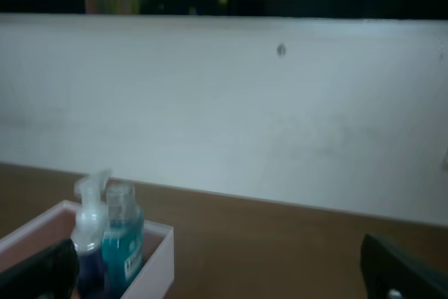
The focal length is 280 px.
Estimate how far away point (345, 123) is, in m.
0.555
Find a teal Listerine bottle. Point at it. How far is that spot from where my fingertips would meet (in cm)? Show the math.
Where the fingertips would meet: at (209, 253), depth ≈ 9.5 cm
Teal Listerine bottle: at (122, 238), depth ≈ 31.2 cm
Forward = object depth - fingertip depth = 31.2 - 9.5 = 21.7 cm
Right of the fingertips ≈ -9.9 cm
Down from the fingertips ≈ 6.3 cm
Total distance = √(forward² + right² + down²) = √(21.7² + (-9.9)² + 6.3²) = 24.7 cm
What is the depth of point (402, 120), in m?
0.527
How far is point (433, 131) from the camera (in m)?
0.522
